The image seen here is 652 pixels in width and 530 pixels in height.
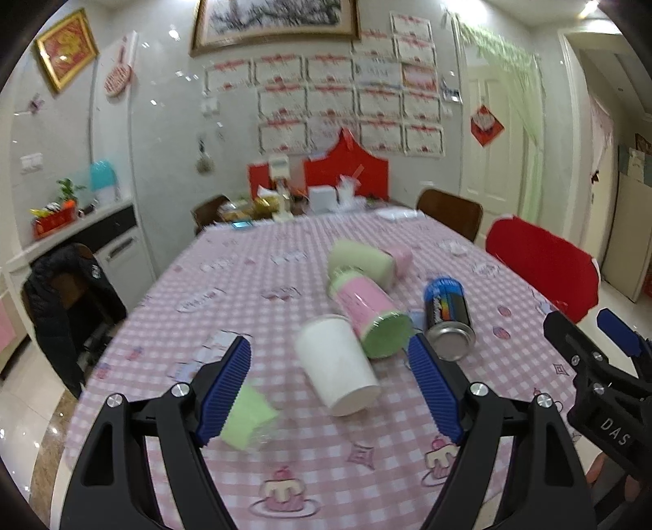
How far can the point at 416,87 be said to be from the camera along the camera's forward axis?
1.13 meters

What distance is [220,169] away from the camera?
3.988 feet

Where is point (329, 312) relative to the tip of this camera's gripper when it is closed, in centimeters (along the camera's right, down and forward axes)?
(0.1, 2.7, 25.9)

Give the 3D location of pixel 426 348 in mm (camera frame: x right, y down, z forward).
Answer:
(42, 32, 99)

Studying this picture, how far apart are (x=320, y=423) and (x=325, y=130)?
1351mm

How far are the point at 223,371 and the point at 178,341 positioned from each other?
0.31 meters

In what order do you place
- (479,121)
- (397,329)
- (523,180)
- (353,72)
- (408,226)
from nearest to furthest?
(397,329), (408,226), (353,72), (523,180), (479,121)

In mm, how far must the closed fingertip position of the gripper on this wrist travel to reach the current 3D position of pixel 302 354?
130

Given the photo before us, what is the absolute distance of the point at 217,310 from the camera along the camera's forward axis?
392 millimetres

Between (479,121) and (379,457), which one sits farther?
(479,121)

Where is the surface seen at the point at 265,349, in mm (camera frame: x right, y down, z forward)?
(-84, 101, 315)

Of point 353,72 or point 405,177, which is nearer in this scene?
point 353,72

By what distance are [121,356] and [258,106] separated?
130.7 centimetres

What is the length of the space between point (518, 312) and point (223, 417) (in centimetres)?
46.3

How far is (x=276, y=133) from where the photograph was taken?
118.0 cm

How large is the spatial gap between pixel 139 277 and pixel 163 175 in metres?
0.64

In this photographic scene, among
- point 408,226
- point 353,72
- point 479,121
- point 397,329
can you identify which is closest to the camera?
point 397,329

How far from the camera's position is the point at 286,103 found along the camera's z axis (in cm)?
111.0

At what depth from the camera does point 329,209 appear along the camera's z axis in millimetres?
973

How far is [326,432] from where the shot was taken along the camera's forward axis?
207 mm

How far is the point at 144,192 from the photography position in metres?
1.17

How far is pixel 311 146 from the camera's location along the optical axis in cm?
123.7

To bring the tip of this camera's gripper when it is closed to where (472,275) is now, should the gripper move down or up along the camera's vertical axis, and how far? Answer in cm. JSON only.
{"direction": "up", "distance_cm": 2.8}

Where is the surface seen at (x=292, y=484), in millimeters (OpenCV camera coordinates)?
(-31, 180, 156)

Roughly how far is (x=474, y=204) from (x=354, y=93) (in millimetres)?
888

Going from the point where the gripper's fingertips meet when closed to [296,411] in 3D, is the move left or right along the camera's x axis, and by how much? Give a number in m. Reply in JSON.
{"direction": "left", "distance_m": 0.032}

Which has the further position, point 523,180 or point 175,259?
point 523,180
